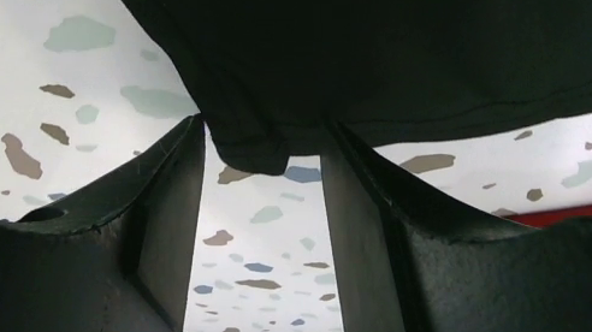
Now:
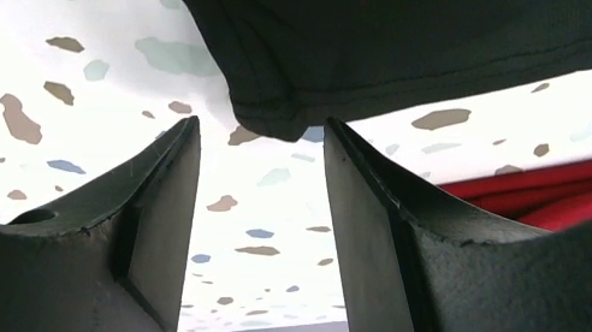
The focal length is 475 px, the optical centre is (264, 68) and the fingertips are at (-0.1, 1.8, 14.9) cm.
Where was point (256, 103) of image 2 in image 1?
[238, 142]
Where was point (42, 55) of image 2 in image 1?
[37, 100]
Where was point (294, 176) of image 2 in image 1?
[285, 214]
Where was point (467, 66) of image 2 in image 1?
[446, 114]
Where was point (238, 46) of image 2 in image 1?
[217, 92]
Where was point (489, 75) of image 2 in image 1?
[469, 122]
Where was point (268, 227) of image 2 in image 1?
[267, 262]
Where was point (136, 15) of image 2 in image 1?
[120, 65]
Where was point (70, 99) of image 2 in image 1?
[65, 139]
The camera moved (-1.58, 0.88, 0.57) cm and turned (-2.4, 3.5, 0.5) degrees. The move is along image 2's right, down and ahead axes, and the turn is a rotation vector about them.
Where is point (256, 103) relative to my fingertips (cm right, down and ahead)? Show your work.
Same point in image 1: (238, 142)
Lens distortion: small
Corrected for the turn = (238, 142) rotated by (2.4, -3.5, -0.5) degrees = (210, 122)
Disparity in x = 210 - 256 = -46 px
Pixels from centre = 210 - 264 = -54 px
Depth = (focal length * move right - pixels from centre * move ahead) / disparity = (475 * (-1.58) - (-54) * 0.57) / (-46) = (-750.5 - (-30.78)) / (-46) = -719.72 / (-46) = 15.6 cm
Right of the camera = (x - centre x) * depth / focal length = (256 - 264) * 15.6 / 475 = -0.3 cm
Down from the camera = (y - centre y) * depth / focal length = (103 - 68) * 15.6 / 475 = 1.1 cm
Offset = (right, down, depth) - fingertips = (-0.3, 1.1, 15.6) - (-0.1, 1.8, 14.9) = (-0.2, -0.7, 0.7) cm
Between the fingers? maybe
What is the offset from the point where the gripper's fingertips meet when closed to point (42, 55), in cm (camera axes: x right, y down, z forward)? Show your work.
Same point in image 1: (37, 100)
Lens distortion: small
Corrected for the turn = (37, 100) rotated by (2.4, -3.5, -0.5) degrees = (1, 83)
Disparity in x = 1 - 42 = -41 px
Pixels from centre = 1 - 264 = -263 px
Depth = (focal length * move right - pixels from centre * move ahead) / disparity = (475 * (-1.58) - (-263) * 0.57) / (-41) = (-750.5 - (-149.91)) / (-41) = -600.59 / (-41) = 14.6 cm
Right of the camera = (x - centre x) * depth / focal length = (42 - 264) * 14.6 / 475 = -6.8 cm
Down from the camera = (y - centre y) * depth / focal length = (55 - 68) * 14.6 / 475 = -0.4 cm
Offset = (right, down, depth) - fingertips = (-6.8, -0.4, 14.6) - (-0.1, 1.8, 14.9) = (-6.7, -2.2, -0.3) cm
Between the fingers? no
